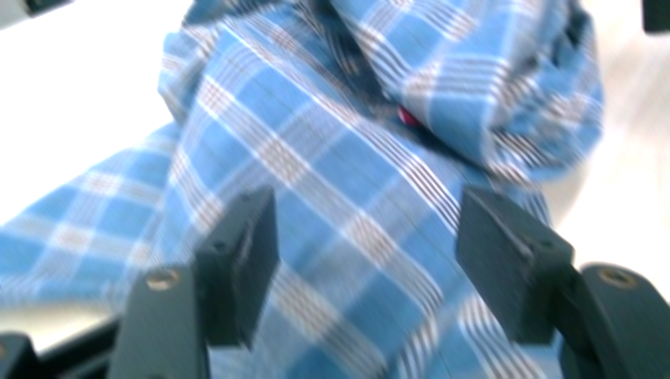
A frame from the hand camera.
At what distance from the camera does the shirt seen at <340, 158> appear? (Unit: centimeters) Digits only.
15.1

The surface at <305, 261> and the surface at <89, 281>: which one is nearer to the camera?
surface at <305, 261>

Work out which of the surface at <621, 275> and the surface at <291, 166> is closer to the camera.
surface at <621, 275>

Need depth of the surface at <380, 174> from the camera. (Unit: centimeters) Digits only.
15.3

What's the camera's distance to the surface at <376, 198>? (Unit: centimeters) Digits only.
15.1

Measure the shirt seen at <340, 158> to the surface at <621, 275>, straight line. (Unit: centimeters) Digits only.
10.5

